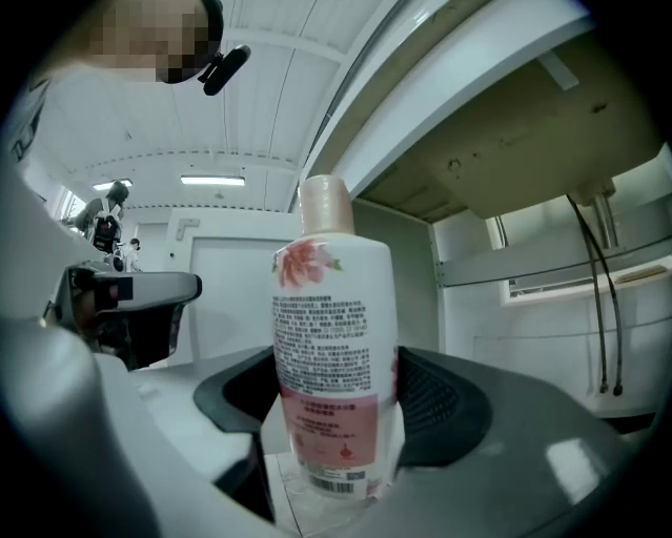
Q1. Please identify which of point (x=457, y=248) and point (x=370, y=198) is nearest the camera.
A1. Point (x=370, y=198)

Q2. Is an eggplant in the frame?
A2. No

